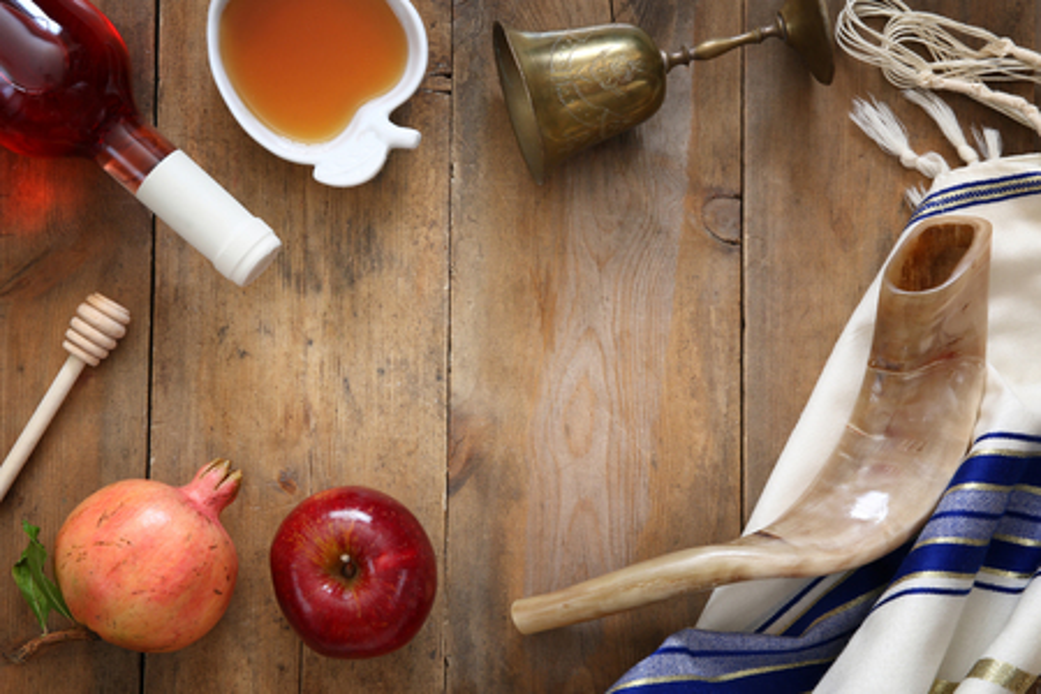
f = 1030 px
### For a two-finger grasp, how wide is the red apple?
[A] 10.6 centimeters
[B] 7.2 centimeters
[B] 7.2 centimeters

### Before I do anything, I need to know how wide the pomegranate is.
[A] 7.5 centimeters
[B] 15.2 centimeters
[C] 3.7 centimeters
[A] 7.5 centimeters

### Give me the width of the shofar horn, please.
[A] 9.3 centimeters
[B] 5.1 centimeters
[B] 5.1 centimeters

